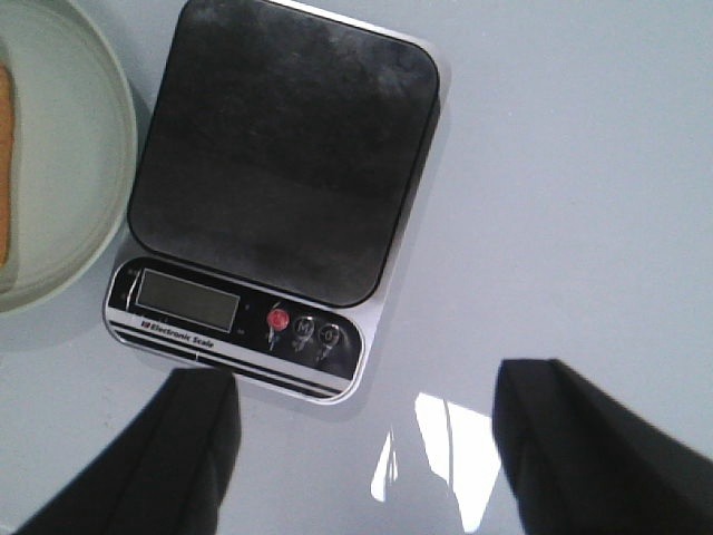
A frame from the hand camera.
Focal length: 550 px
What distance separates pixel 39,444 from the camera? 33.1 centimetres
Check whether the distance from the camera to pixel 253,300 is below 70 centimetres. Yep
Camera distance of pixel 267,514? 32.6 centimetres
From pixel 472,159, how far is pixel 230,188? 13.7 centimetres
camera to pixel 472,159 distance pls 31.4 centimetres
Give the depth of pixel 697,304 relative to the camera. 31.2 centimetres
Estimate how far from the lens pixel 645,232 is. 31.2 centimetres
